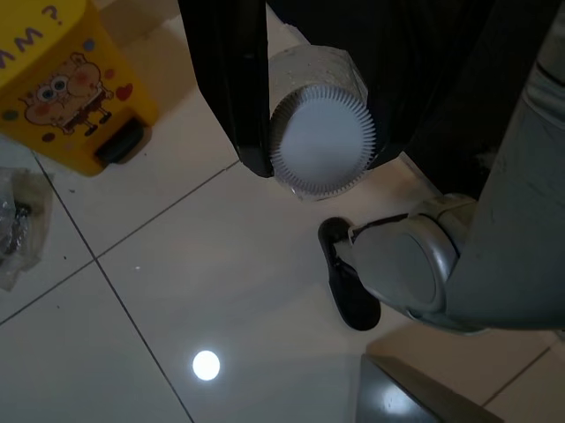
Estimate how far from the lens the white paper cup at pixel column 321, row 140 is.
about 9.1 cm
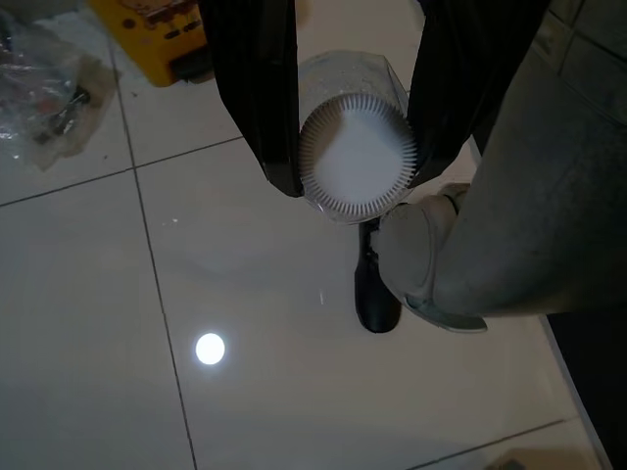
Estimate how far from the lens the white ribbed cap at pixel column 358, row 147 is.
about 9.3 cm
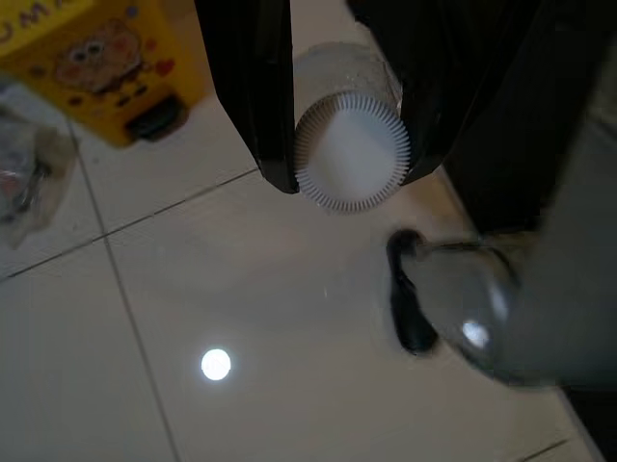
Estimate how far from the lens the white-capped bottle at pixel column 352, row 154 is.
about 9.2 cm
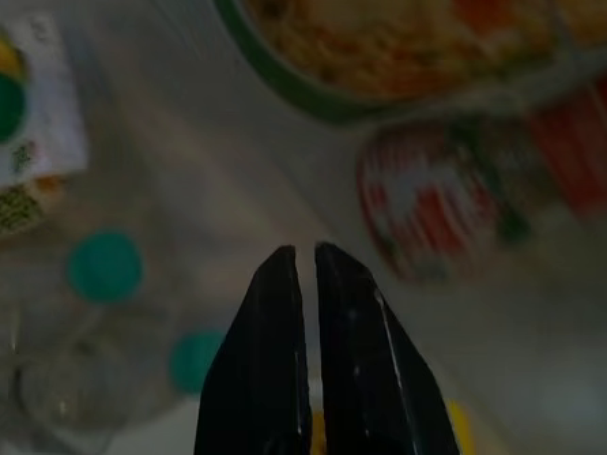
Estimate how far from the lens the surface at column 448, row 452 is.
about 6.9 cm
